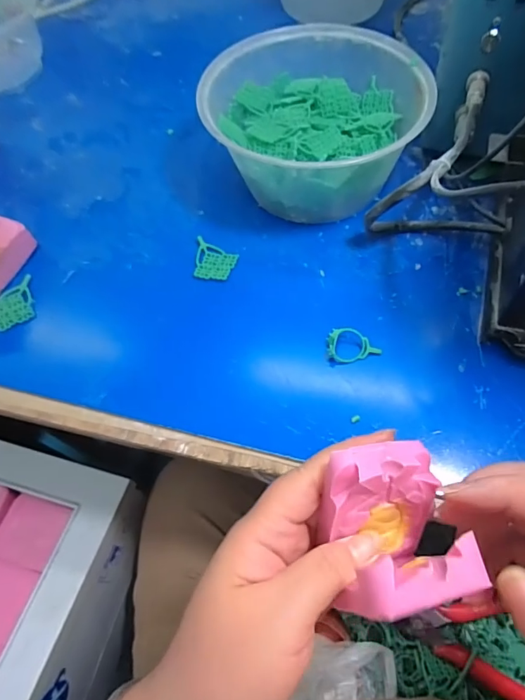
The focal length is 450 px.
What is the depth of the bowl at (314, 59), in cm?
35.8
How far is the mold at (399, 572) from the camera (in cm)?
18.2
